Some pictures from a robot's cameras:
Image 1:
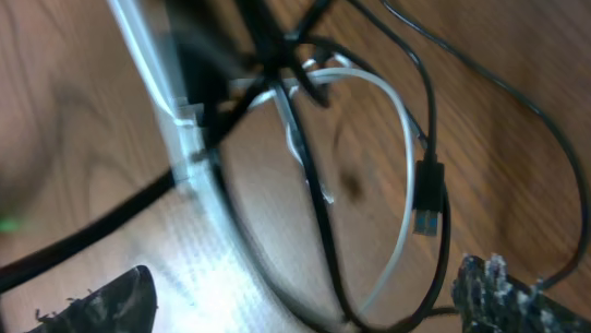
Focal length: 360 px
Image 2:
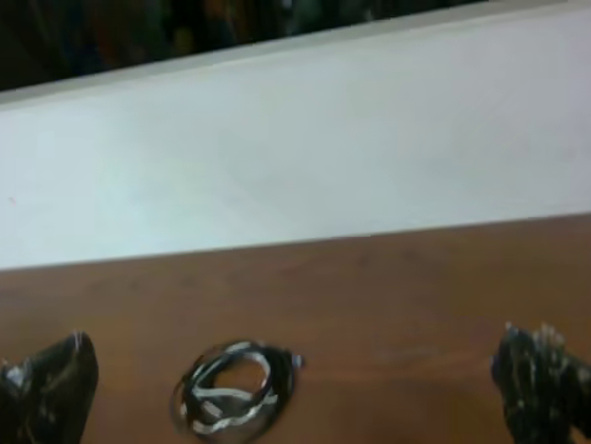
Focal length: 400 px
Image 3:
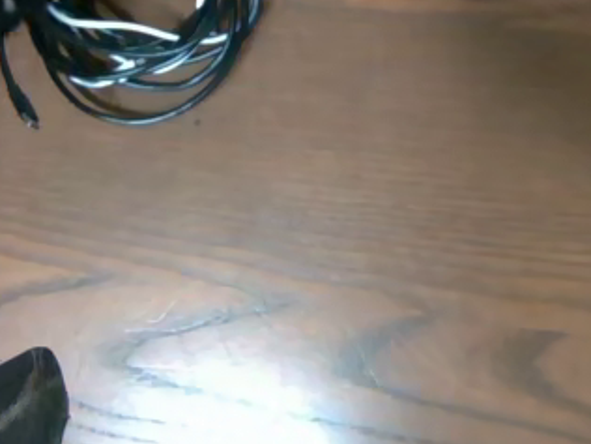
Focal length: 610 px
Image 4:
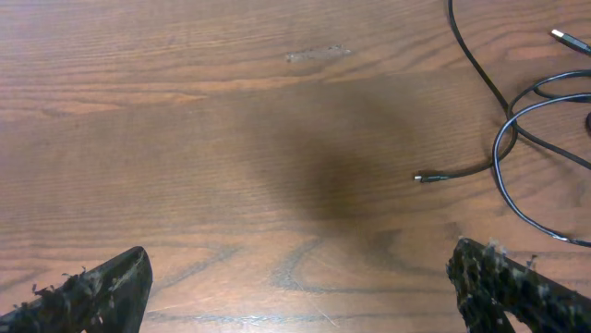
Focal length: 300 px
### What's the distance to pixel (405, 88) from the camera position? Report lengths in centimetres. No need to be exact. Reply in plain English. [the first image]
The photo places pixel (405, 88) at a depth of 30 centimeters.

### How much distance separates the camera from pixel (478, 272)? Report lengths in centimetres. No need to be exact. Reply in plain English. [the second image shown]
The distance between the lens and pixel (478, 272) is 63 centimeters.

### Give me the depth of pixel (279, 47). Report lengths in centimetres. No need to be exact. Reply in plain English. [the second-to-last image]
The distance between the camera and pixel (279, 47) comes out to 37 centimeters.

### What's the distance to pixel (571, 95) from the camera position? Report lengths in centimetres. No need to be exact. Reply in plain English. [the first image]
Pixel (571, 95) appears at a camera distance of 27 centimeters.

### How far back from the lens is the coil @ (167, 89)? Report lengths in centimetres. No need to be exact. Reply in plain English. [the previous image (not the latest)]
Looking through the camera, the coil @ (167, 89) is about 38 centimeters away.

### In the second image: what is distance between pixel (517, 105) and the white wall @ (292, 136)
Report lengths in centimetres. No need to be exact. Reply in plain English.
The vector from pixel (517, 105) to the white wall @ (292, 136) has a length of 38 centimeters.

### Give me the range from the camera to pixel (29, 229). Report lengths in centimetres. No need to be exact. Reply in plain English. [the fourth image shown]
Seen from the camera, pixel (29, 229) lies at a depth of 31 centimeters.

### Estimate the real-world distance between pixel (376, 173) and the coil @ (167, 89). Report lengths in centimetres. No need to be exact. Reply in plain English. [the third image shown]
The actual distance between pixel (376, 173) and the coil @ (167, 89) is close to 14 centimeters.

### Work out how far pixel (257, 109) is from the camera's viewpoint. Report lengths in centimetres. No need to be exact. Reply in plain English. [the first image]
The distance between the camera and pixel (257, 109) comes out to 33 centimeters.

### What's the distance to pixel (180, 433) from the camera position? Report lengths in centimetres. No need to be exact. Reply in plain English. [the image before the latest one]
Relative to the camera, pixel (180, 433) sits at a depth of 37 centimeters.

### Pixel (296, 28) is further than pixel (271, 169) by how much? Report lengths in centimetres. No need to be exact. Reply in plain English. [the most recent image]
Taking pixel (271, 169) as the reference, pixel (296, 28) is farther away by 7 centimeters.

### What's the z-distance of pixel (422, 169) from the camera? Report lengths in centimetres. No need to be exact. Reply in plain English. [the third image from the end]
Looking through the camera, pixel (422, 169) is about 74 centimeters away.

